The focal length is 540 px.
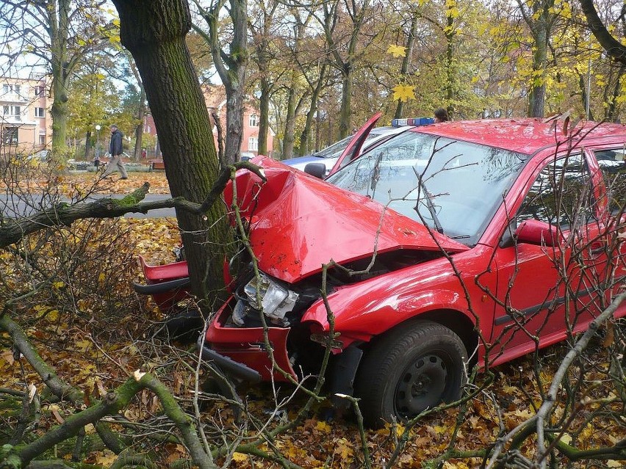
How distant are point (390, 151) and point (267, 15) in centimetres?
1969

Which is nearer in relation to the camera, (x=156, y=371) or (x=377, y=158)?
(x=156, y=371)

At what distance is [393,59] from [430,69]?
2.19 meters

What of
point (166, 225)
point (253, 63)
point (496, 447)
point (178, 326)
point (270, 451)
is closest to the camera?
point (496, 447)

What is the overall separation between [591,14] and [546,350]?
13.1 ft

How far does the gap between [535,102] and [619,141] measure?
28.7 feet

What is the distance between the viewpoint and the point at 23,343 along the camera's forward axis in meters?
2.89

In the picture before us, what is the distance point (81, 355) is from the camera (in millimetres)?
4098

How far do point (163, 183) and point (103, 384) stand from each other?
15.2m

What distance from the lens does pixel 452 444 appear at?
2.07 meters

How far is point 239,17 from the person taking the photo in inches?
615

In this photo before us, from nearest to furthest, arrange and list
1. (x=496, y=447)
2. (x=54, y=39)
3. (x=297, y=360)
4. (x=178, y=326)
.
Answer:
(x=496, y=447)
(x=297, y=360)
(x=178, y=326)
(x=54, y=39)

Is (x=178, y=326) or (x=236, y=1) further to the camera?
(x=236, y=1)

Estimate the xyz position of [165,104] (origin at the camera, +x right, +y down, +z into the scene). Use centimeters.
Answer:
(-107, -95, 393)

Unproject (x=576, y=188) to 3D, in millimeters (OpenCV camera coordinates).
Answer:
(1709, -300, 3494)

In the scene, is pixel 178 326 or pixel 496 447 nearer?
pixel 496 447

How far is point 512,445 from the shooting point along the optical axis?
5.84ft

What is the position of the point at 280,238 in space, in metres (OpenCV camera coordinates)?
(-0.21, 0.02, 3.43)

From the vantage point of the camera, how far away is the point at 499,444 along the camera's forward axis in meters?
1.44

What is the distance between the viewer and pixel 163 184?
57.9 feet

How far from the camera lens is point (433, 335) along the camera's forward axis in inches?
126

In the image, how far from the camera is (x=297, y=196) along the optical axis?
368cm

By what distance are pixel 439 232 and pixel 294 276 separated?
111cm
